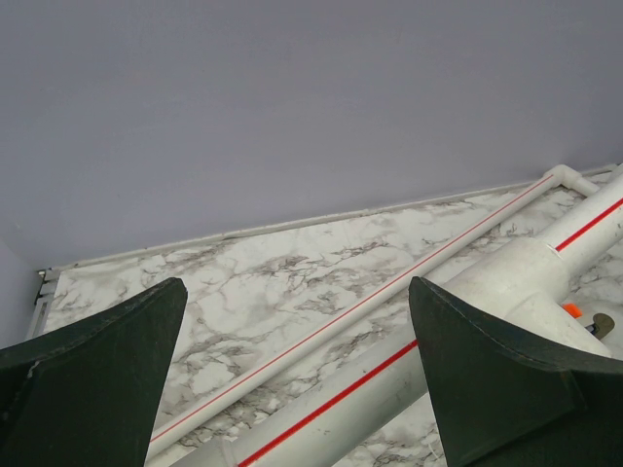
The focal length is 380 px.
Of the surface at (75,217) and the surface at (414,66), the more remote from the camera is the surface at (75,217).
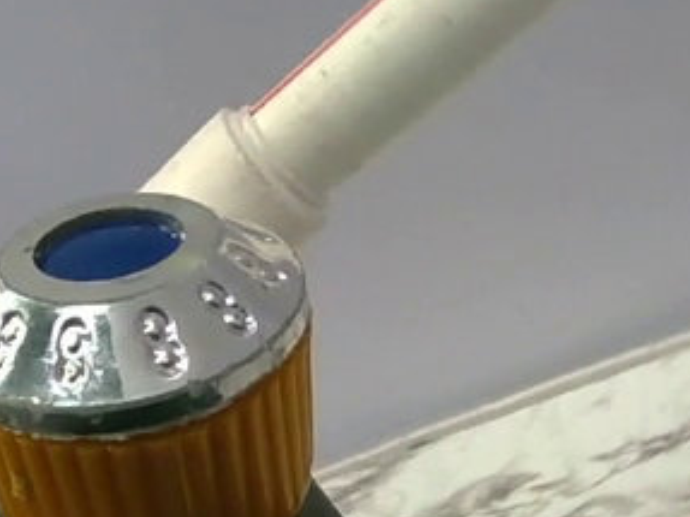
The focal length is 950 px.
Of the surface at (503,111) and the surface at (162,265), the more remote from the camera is the surface at (503,111).
